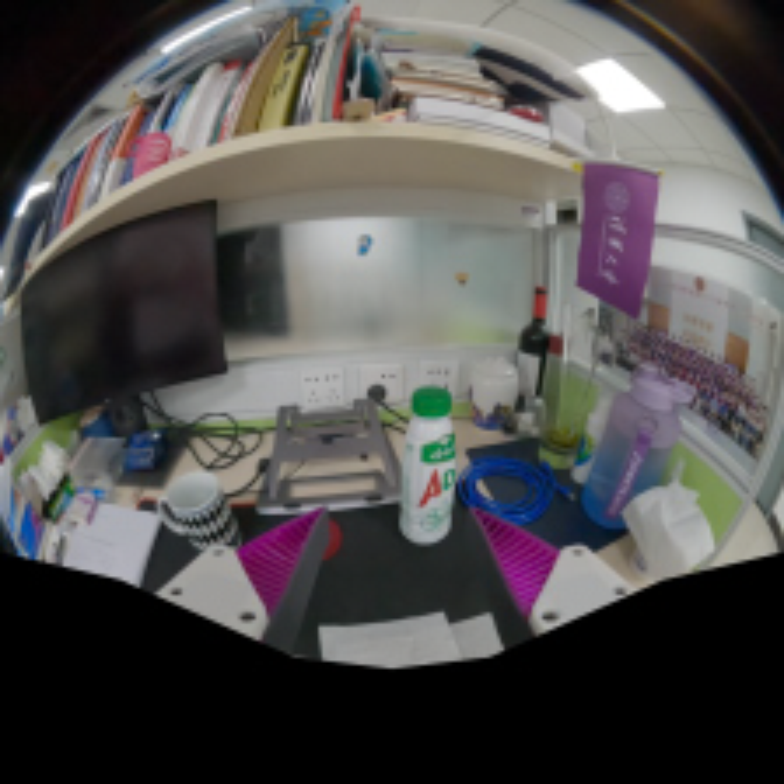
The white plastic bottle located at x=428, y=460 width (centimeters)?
~5.2 centimeters
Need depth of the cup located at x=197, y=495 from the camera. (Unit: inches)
~12.9 inches
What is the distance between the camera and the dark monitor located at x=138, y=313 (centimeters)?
~38.1 centimeters
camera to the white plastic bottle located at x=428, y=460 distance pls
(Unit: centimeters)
~30.4 centimeters
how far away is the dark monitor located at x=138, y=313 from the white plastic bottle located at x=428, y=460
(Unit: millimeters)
~538 millimeters
